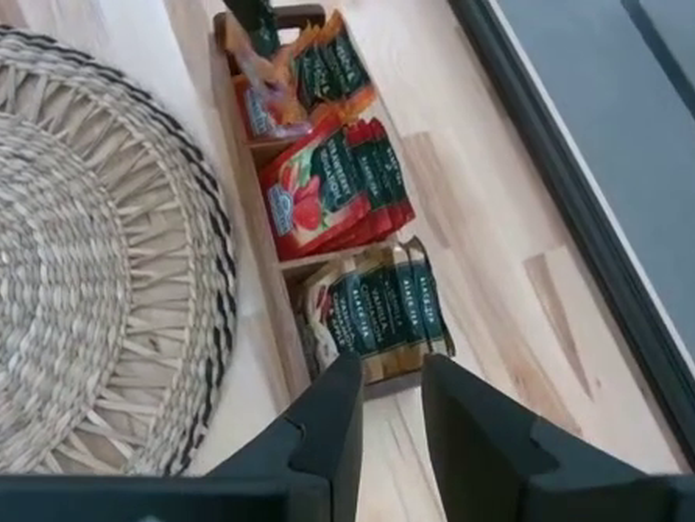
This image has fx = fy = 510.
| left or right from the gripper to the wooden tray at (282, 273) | left |
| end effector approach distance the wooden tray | 17.2 cm |
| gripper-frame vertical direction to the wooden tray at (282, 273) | down |
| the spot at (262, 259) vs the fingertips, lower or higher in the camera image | higher |
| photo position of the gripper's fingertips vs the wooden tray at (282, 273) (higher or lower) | lower |
